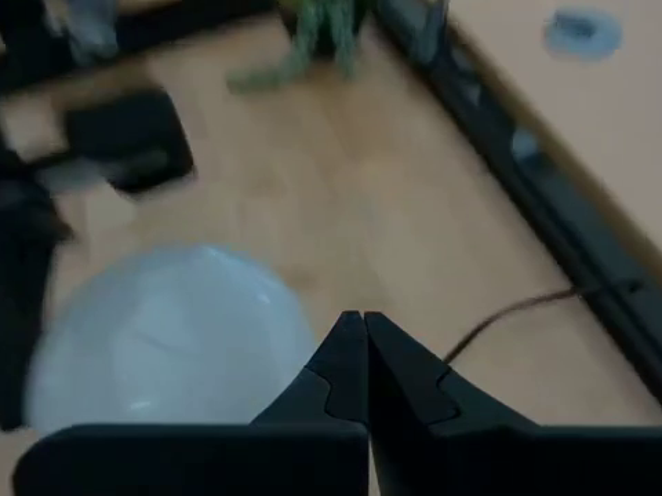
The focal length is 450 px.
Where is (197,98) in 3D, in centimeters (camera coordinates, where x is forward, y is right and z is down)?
(47.1, -14.2, -15.9)

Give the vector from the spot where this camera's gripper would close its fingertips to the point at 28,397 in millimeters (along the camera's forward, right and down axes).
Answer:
(49, -118, 36)

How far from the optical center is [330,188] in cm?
39.9

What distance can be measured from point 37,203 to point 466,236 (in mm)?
298

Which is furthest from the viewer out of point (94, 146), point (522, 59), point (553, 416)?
point (522, 59)

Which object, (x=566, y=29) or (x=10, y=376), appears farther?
(x=566, y=29)

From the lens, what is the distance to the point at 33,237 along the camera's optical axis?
16.5 centimetres

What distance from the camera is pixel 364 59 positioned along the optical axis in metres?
0.479

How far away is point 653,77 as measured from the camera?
431 millimetres

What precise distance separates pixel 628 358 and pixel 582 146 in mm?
189

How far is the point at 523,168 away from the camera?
37.0 centimetres

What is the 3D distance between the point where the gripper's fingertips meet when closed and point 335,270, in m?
0.248

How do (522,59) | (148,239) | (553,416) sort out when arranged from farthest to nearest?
(522,59) → (148,239) → (553,416)

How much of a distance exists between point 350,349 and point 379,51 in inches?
18.35

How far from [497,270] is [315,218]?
152 millimetres

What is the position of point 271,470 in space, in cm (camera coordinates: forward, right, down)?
(3.5, -0.5, 1.8)

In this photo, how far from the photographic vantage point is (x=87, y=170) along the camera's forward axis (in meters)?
0.176

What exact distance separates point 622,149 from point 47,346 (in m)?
0.444

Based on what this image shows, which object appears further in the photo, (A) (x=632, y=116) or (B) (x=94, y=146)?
(A) (x=632, y=116)

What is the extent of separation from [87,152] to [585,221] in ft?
1.141

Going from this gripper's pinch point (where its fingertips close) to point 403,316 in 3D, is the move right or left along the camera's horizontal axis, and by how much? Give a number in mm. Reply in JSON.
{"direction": "right", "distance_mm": 46}

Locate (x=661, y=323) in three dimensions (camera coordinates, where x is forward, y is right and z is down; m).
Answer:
(0.306, 0.224, 0.051)

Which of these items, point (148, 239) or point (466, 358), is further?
point (148, 239)

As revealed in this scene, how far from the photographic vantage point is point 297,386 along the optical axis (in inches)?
2.68

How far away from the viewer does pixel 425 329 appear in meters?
0.328

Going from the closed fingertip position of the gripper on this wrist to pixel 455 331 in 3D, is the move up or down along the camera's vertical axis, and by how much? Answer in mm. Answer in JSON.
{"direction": "down", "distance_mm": 42}

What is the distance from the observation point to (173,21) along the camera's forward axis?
52.1cm
